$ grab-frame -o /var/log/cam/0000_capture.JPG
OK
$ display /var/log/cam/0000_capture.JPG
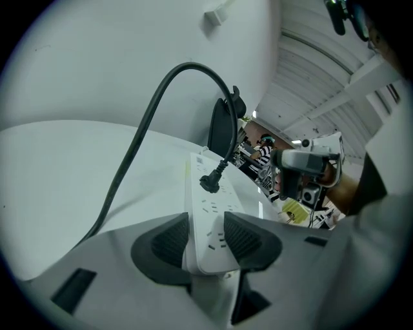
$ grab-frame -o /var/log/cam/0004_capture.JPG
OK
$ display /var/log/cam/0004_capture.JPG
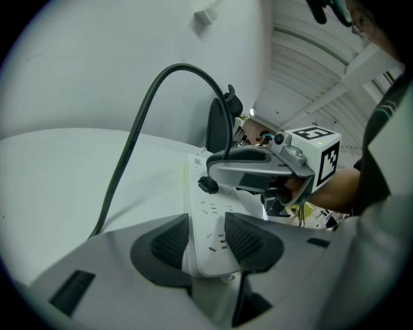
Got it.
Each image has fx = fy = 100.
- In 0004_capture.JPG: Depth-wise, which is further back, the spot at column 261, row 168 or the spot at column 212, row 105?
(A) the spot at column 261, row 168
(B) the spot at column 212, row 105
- (B)
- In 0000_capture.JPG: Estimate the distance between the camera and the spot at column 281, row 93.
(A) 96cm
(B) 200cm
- (B)
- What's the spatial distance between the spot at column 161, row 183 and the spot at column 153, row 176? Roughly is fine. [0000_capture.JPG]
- 2cm
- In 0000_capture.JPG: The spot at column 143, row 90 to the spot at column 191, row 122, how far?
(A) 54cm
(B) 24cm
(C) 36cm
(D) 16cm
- (C)
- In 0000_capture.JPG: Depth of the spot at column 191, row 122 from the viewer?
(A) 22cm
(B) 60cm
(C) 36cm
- (B)
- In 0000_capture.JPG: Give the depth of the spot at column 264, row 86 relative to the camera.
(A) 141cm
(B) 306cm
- (A)
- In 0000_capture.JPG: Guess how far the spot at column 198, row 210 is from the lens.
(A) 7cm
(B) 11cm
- (B)
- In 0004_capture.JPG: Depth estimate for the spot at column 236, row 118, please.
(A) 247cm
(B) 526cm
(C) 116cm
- (C)
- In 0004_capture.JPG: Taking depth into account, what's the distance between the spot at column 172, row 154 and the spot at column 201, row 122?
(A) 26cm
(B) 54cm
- (B)
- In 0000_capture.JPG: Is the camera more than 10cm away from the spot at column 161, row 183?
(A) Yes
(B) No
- (A)
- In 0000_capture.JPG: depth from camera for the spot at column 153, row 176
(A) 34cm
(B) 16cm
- (B)
